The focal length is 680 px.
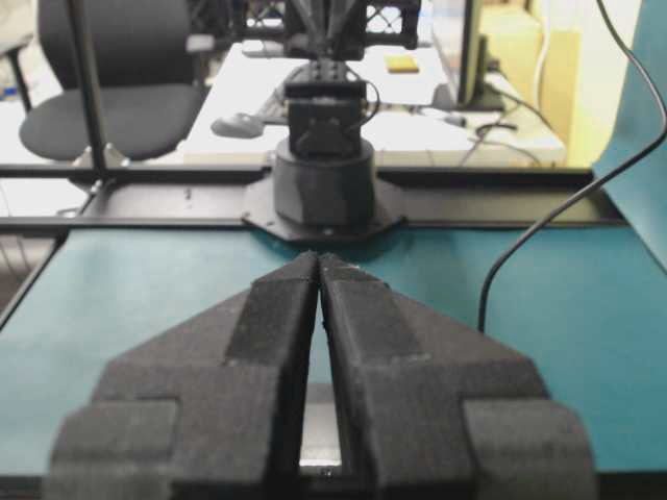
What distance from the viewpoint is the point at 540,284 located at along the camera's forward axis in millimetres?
625

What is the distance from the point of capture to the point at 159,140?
5.128ft

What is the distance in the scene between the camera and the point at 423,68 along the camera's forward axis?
1.414 metres

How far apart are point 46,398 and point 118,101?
57.62 inches

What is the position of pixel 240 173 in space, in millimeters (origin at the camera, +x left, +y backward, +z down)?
(105, -798, -100)

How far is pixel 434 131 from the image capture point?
1.090 m

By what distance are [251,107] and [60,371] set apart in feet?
2.494

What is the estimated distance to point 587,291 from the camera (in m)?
0.618

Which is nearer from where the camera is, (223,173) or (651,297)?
(651,297)

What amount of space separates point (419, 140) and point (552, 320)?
0.536m

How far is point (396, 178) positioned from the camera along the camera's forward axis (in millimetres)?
800

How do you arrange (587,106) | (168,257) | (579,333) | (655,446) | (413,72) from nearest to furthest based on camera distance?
(655,446) → (579,333) → (168,257) → (413,72) → (587,106)

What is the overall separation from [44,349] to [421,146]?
0.664m

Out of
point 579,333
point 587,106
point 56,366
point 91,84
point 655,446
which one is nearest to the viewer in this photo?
point 655,446

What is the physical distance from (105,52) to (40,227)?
1.268 meters

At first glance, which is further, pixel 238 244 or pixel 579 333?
pixel 238 244

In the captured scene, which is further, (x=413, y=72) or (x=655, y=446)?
(x=413, y=72)

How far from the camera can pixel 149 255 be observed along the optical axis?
25.62 inches

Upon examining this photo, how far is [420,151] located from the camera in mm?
1015

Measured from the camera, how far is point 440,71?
1392mm

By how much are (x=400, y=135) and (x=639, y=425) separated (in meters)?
0.682

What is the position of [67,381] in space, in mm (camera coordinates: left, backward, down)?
(192, -495, 91)

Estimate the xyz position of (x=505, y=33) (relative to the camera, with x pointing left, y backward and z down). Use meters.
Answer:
(-0.458, -1.751, -0.582)
